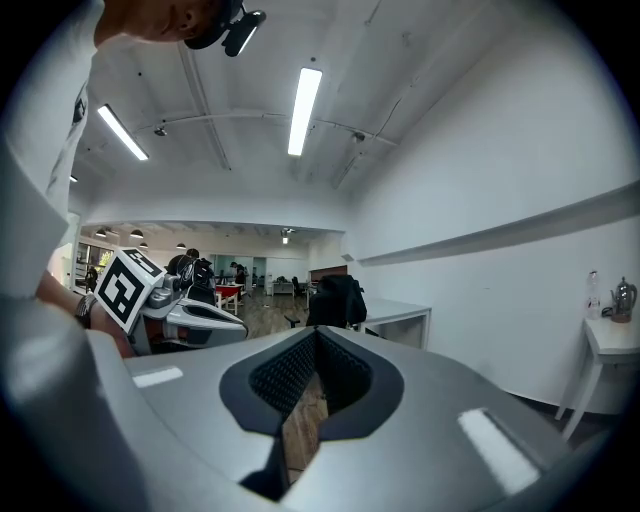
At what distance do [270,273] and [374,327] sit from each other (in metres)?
4.01

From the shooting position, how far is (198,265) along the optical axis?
127.2 cm

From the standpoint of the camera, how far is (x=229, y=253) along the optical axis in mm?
5175

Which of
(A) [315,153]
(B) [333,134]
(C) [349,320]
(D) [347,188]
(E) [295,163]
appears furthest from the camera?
(D) [347,188]

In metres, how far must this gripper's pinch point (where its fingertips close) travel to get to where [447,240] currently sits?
1.78

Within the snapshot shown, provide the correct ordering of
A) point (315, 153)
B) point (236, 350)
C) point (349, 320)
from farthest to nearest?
point (315, 153)
point (349, 320)
point (236, 350)

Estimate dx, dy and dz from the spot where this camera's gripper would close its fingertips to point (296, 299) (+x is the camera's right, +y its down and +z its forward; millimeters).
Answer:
(-824, 1666, 5365)

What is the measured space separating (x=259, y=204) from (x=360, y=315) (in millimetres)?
2872

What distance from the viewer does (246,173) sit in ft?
9.76

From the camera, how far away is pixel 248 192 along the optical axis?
2960 millimetres

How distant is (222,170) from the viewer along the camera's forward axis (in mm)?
2842

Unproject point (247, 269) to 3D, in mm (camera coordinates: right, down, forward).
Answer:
(-2659, 593, 5309)

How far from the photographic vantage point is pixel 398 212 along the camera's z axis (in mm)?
1975

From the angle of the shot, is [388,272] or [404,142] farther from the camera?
[388,272]

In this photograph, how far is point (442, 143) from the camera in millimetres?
1163

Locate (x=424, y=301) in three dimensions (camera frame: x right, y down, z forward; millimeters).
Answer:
(1345, 609, 1640)

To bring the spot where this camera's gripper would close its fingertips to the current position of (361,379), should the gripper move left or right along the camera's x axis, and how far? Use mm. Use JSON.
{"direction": "right", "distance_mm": 27}

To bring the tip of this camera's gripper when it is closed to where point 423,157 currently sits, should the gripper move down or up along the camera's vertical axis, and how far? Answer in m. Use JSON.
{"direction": "up", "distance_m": 1.246}

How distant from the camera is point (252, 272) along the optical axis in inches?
210.94

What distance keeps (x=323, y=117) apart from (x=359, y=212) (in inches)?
75.49

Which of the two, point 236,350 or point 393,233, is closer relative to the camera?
point 236,350

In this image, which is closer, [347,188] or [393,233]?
[393,233]

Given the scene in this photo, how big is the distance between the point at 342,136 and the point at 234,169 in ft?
7.96

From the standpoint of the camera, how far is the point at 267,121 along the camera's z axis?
5.878ft

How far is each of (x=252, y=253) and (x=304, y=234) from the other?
2084mm

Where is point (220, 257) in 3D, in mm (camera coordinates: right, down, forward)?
(-3703, 146, 5104)

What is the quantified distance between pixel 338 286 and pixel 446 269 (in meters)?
1.27
